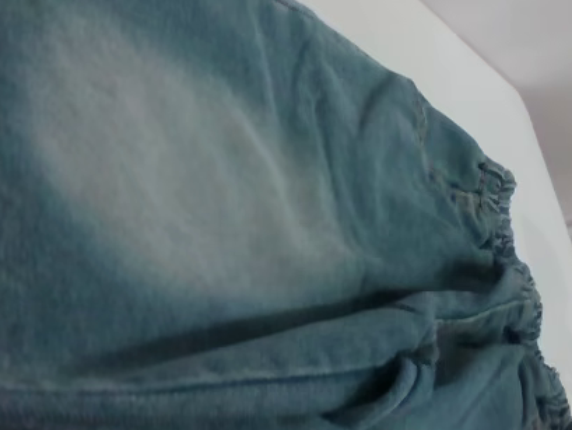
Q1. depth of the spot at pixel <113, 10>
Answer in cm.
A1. Approx. 28.5 centimetres

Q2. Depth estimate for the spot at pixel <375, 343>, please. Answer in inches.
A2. Approx. 11.3 inches

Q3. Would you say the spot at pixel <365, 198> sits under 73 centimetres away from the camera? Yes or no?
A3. Yes

